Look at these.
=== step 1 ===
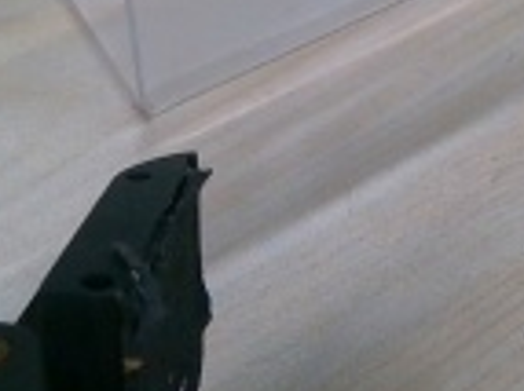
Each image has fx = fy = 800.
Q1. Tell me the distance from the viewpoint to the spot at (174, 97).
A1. 153 mm

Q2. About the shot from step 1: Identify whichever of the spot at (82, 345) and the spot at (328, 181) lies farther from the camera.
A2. the spot at (328, 181)

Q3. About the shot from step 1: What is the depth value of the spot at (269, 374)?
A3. 135 mm

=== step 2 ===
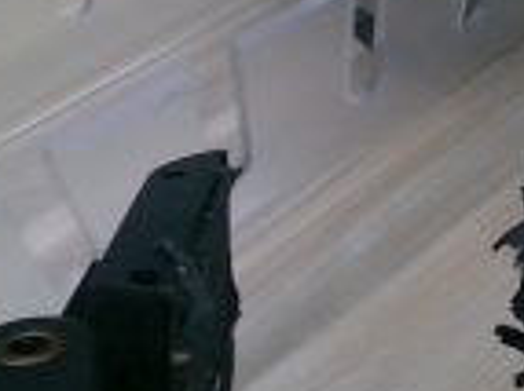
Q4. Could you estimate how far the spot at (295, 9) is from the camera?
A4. 149 mm

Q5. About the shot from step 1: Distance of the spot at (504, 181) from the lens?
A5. 153 mm

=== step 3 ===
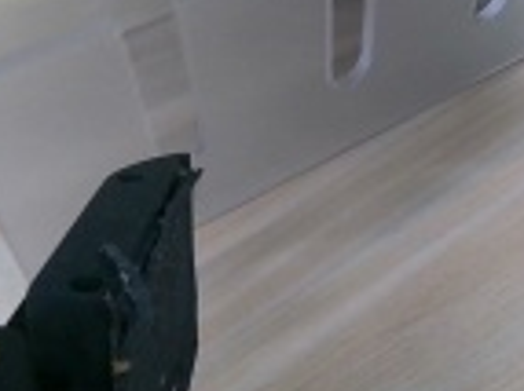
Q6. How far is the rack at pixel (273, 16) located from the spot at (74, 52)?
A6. 35 mm

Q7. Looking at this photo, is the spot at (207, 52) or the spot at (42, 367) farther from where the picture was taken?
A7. the spot at (207, 52)

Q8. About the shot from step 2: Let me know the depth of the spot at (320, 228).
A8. 204 mm

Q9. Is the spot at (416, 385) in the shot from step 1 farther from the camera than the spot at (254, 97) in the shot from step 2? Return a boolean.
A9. false

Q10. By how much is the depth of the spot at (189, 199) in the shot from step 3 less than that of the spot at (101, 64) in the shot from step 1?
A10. 62 mm

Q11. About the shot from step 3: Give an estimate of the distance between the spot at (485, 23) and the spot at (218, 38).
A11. 76 mm

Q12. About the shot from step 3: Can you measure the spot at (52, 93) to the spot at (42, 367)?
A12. 54 mm

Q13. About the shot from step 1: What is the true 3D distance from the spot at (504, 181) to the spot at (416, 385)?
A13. 45 mm

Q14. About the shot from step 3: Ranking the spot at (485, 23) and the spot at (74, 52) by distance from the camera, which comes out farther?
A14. the spot at (485, 23)

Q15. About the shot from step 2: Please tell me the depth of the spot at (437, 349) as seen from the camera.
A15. 185 mm

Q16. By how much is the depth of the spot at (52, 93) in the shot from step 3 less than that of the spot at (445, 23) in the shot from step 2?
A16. 74 mm

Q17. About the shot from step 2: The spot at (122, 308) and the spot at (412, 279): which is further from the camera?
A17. the spot at (412, 279)

